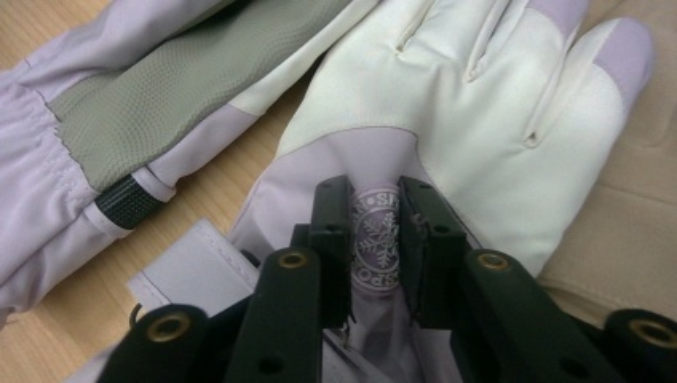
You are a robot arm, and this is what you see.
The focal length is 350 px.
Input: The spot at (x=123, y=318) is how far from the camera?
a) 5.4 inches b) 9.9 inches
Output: a
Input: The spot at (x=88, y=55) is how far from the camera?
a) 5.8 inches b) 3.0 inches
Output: a
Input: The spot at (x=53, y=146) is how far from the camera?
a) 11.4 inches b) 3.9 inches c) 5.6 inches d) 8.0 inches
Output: c
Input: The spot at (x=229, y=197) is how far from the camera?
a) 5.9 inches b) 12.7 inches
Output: a
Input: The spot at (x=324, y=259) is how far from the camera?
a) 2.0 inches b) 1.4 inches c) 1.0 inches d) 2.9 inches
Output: d
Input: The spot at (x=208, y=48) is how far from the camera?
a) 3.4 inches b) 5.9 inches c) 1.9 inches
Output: b
